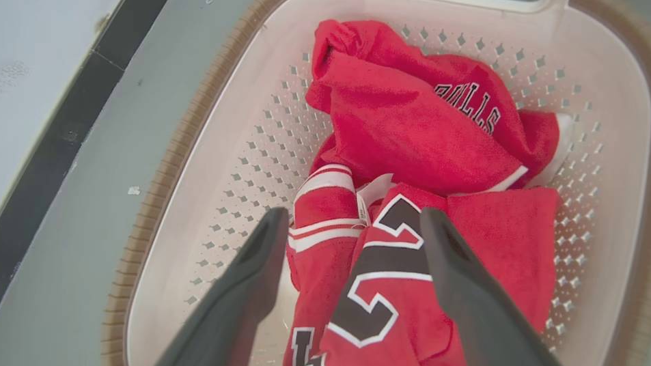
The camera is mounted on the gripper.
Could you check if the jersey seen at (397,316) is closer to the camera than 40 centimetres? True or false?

true

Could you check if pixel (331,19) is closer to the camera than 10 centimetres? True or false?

false

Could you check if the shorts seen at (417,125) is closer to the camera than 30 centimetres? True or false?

true

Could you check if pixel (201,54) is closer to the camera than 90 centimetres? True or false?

true

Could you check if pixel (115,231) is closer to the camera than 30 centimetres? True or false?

false

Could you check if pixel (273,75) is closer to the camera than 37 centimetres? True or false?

true

